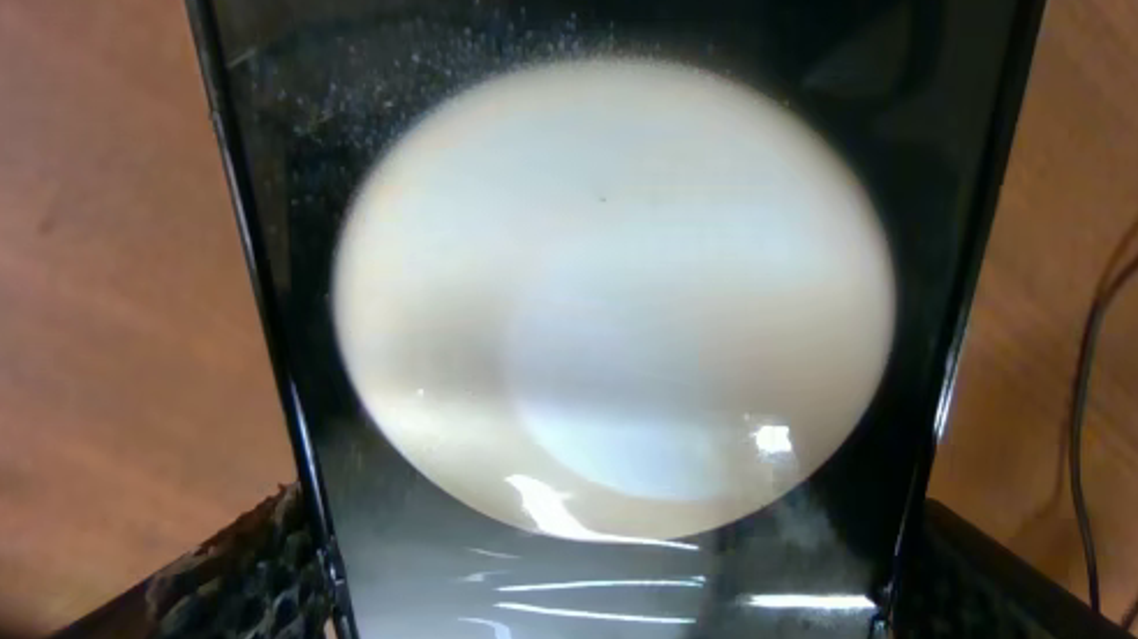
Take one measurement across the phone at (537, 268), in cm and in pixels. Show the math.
True span ≈ 7.4 cm
Edge pixels: (250, 268), (977, 268)
Apparent span = 977 - 250 = 727 px
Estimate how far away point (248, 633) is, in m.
0.073
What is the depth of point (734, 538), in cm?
9.0
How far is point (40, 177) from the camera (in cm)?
25.3
